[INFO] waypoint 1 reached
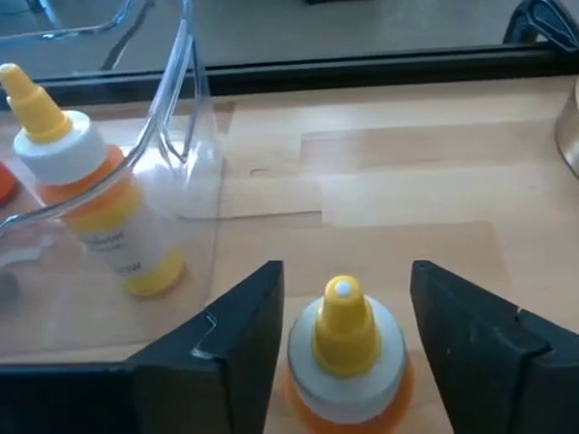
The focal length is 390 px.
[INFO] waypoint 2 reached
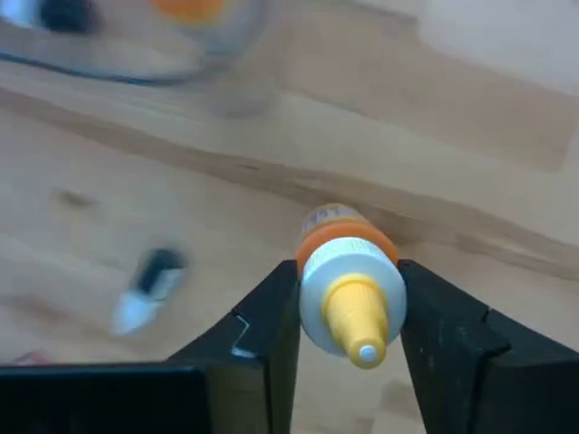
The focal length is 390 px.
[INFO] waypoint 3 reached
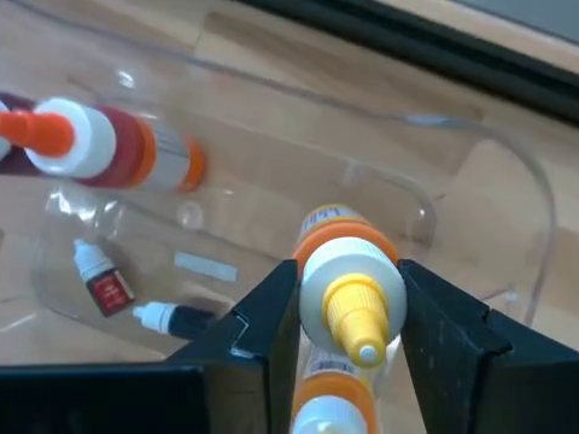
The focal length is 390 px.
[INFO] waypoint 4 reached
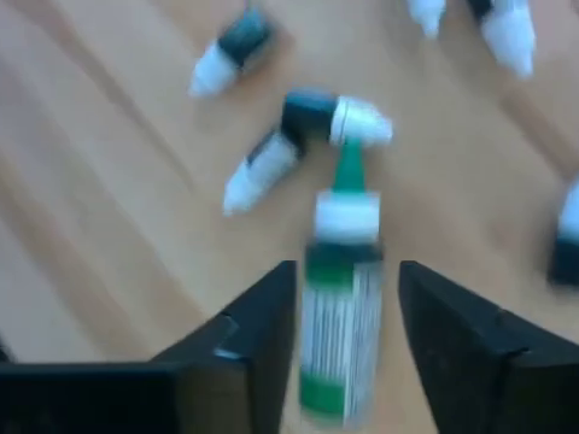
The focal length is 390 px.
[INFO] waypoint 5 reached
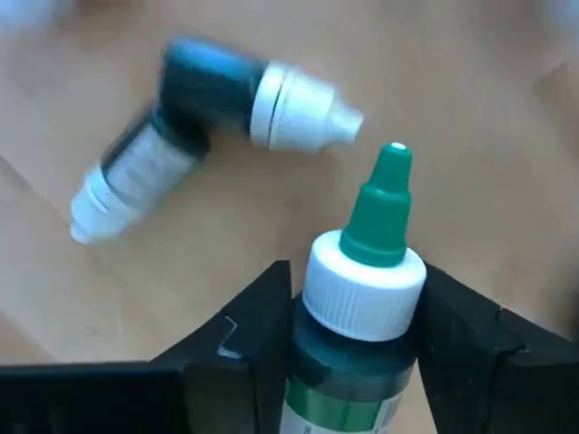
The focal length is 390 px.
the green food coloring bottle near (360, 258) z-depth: 0.083m
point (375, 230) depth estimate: 0.081m
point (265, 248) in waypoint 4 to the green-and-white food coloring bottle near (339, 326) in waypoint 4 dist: 0.061m
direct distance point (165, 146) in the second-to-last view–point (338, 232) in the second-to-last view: 0.111m
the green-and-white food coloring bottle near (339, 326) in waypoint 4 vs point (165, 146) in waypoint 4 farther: point (165, 146) in waypoint 4
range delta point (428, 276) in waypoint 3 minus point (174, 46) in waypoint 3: -0.150m
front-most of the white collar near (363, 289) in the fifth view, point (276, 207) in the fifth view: the white collar near (363, 289) in the fifth view
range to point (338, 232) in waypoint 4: 0.159m
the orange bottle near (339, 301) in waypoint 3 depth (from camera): 0.089m
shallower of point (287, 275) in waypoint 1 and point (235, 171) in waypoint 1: point (287, 275) in waypoint 1
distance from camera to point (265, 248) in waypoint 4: 0.202m
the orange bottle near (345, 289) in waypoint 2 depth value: 0.090m
